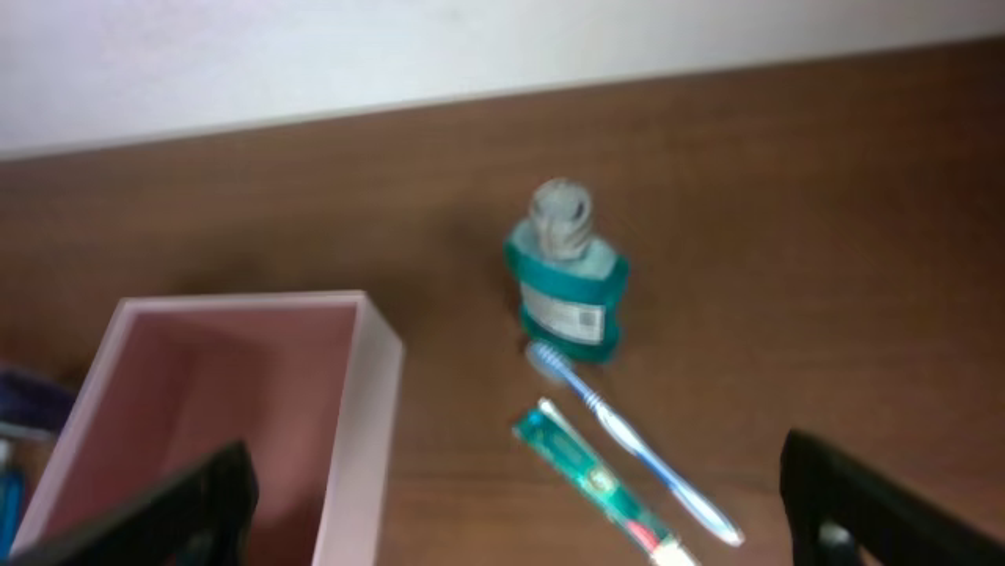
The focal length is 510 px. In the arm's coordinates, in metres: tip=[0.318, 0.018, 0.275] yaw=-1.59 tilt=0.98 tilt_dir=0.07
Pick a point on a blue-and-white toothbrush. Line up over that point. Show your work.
Blue-and-white toothbrush: pixel (550, 362)
Where the gripper would land: (555, 554)
Error right in the image ~ 0.003 m
Error up in the image ~ 0.129 m
Image right, in the arm's axes = (cos(yaw), sin(yaw)) = (cos(-1.59), sin(-1.59)) = (-0.019, -1.000)
Image up, in the arm's axes = (-sin(yaw), cos(yaw)) = (1.000, -0.019)
Move = error right * image right + error up * image up = 0.003 * (-0.019, -1.000) + 0.129 * (1.000, -0.019) = (0.129, -0.005) m
Target = tip + move = (0.318, 0.018) + (0.129, -0.005) = (0.447, 0.013) m
Length of the move = sqrt(0.129**2 + (-0.005)**2) = 0.129 m
Lined up already (within 0.02 m)? 0.129 >= 0.02, so no
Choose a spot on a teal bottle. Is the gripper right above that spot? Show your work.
Teal bottle: pixel (570, 269)
Where the gripper would land: (555, 554)
Error right in the image ~ 0.020 m
Error up in the image ~ 0.138 m
Image right, in the arm's axes = (cos(yaw), sin(yaw)) = (cos(-1.59), sin(-1.59)) = (-0.019, -1.000)
Image up, in the arm's axes = (-sin(yaw), cos(yaw)) = (1.000, -0.019)
Move = error right * image right + error up * image up = 0.020 * (-0.019, -1.000) + 0.138 * (1.000, -0.019) = (0.138, -0.023) m
Target = tip + move = (0.318, 0.018) + (0.138, -0.023) = (0.456, -0.005) m
Length of the move = sqrt(0.138**2 + (-0.023)**2) = 0.140 m
Lined up (within 0.02 m)? 0.140 >= 0.02, so no
